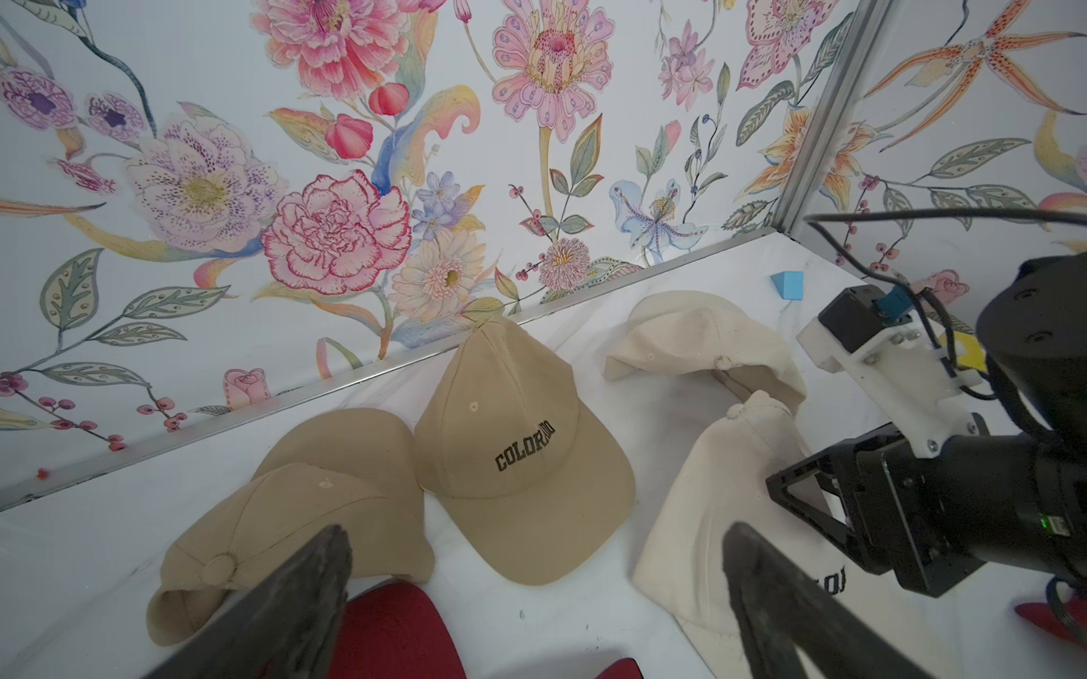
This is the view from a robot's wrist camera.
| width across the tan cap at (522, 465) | 19.8 cm |
